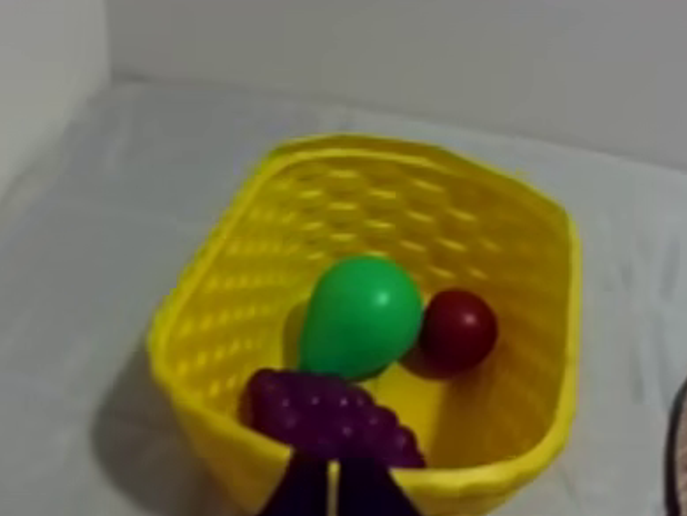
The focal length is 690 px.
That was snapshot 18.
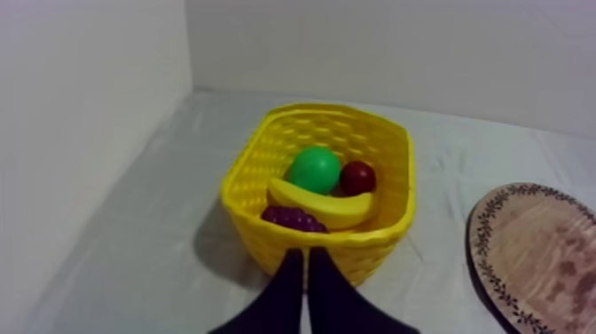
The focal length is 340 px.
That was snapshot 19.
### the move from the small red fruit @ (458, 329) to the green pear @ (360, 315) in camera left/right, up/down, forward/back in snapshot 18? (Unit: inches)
2.3 left, 0.4 up, 0.3 back

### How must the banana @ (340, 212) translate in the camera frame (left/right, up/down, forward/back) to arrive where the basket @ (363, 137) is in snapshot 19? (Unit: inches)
1.5 right, 3.8 up, 2.2 forward

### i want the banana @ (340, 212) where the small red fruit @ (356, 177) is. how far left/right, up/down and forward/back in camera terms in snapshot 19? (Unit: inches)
1.1 right, 1.7 up, 1.6 forward

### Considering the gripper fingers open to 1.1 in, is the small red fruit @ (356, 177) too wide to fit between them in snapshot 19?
yep

